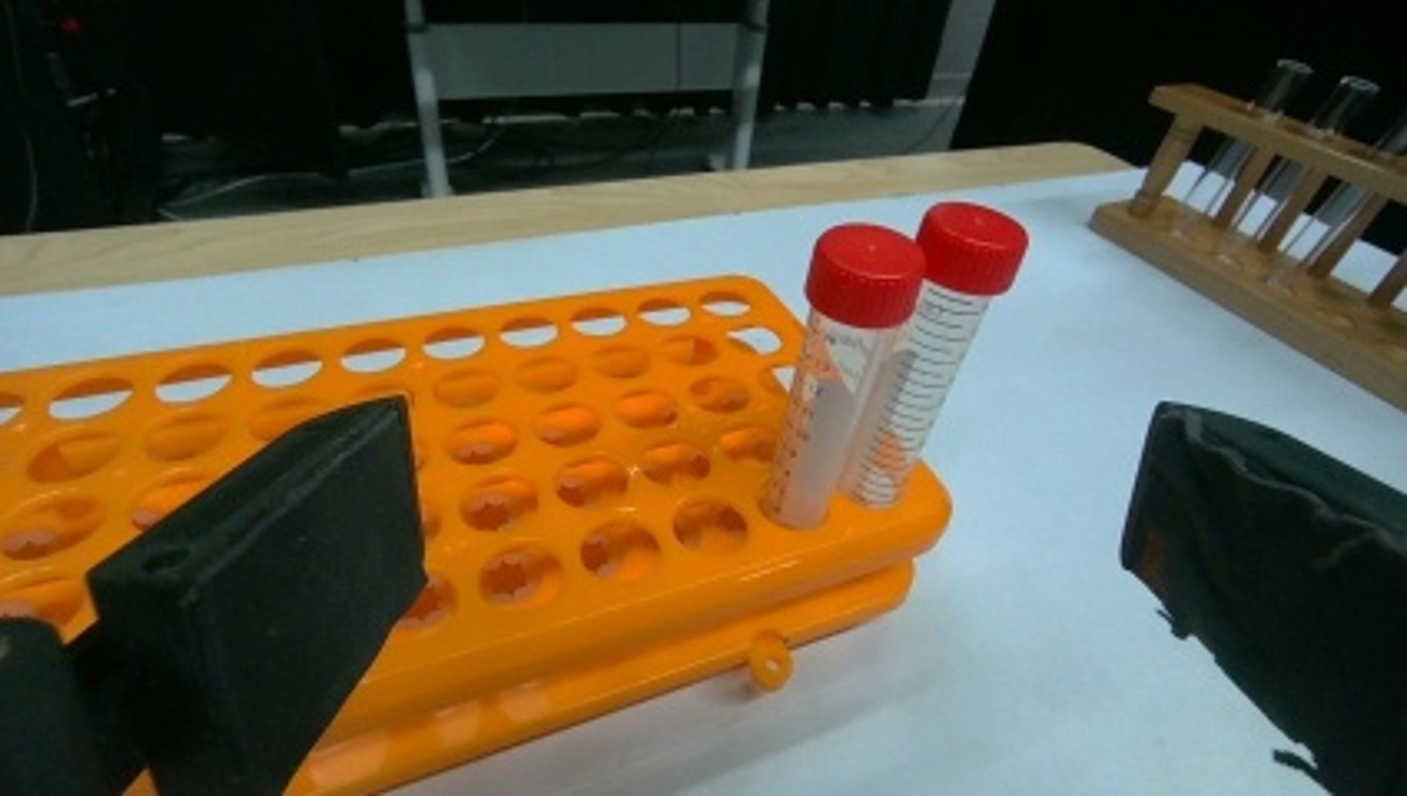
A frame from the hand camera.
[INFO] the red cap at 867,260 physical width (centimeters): 2.0
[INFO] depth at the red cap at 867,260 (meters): 0.130
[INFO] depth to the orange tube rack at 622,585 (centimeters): 15.7
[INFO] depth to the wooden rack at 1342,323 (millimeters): 357
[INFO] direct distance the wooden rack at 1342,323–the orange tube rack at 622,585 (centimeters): 39.9
